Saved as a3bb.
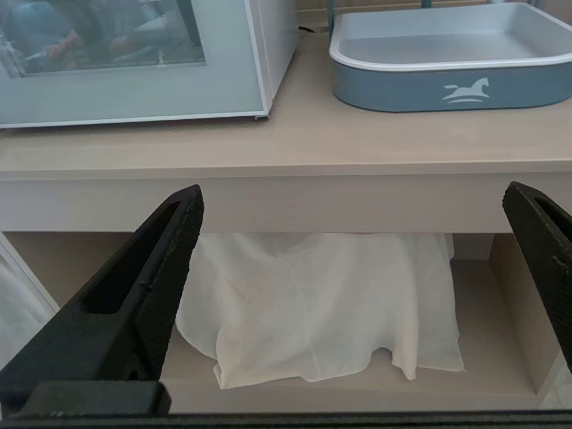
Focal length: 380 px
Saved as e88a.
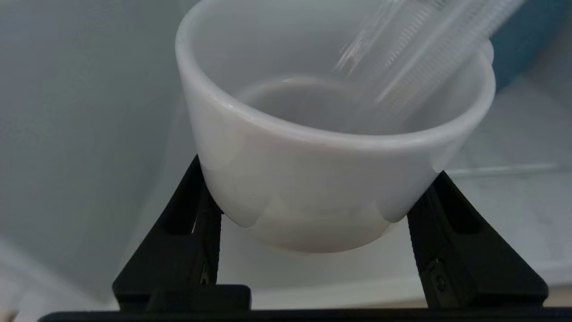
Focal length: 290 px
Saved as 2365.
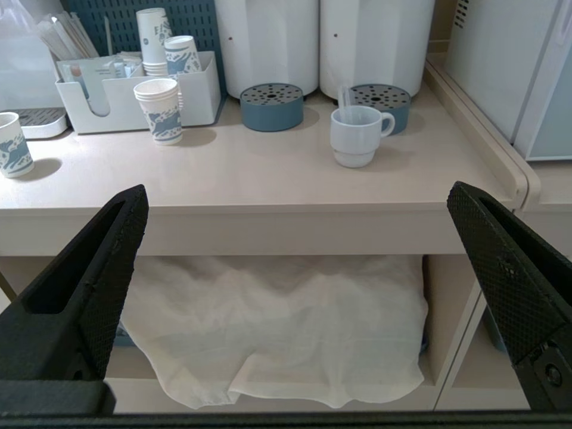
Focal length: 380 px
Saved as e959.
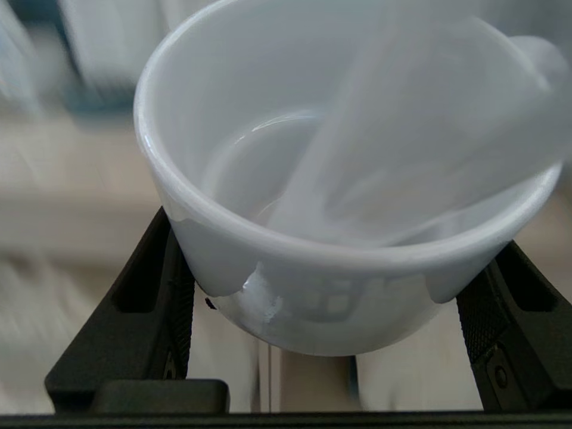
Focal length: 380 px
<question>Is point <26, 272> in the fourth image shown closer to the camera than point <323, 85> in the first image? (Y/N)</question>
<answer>N</answer>
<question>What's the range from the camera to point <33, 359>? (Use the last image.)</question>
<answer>~79 cm</answer>
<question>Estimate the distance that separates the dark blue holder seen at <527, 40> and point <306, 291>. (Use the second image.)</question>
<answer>~26 cm</answer>
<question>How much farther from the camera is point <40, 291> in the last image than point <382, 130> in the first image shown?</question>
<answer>29 cm</answer>
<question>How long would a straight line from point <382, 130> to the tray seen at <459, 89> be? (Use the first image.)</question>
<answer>~11 cm</answer>
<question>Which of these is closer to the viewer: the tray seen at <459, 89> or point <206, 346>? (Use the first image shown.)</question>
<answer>the tray seen at <459, 89></answer>
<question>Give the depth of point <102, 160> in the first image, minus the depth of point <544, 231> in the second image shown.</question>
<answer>31 cm</answer>
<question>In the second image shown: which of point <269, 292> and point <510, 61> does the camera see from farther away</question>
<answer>point <510, 61></answer>
